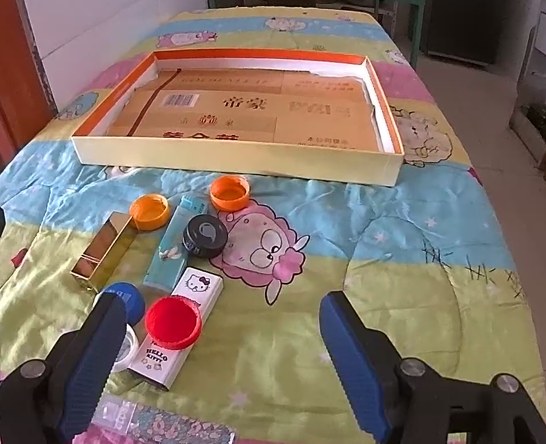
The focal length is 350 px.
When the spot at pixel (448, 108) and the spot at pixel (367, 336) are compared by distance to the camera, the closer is the spot at pixel (367, 336).
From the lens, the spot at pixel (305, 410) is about 17 centimetres away.
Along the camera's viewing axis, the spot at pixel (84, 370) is 7 centimetres out.
